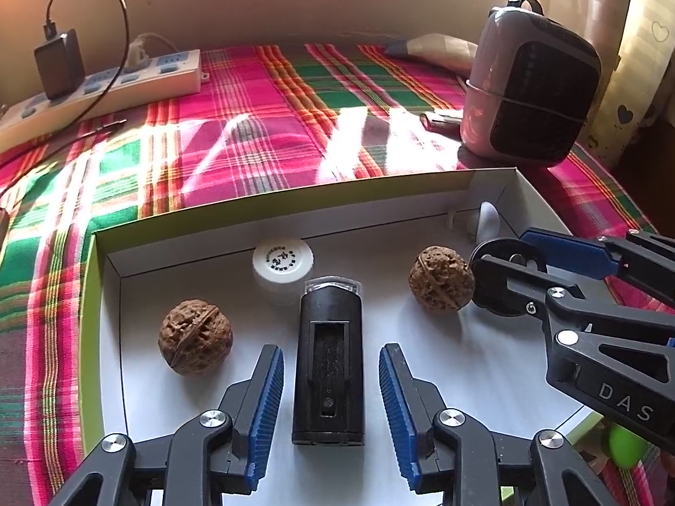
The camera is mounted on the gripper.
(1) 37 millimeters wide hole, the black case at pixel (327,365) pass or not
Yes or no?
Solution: yes
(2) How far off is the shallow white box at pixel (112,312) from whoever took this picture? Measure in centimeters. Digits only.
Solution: 12.8
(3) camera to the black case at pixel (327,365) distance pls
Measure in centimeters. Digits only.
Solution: 11.6
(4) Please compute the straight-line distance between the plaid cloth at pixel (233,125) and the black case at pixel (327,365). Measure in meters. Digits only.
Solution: 0.197
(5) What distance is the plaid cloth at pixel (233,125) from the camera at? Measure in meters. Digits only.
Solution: 0.231
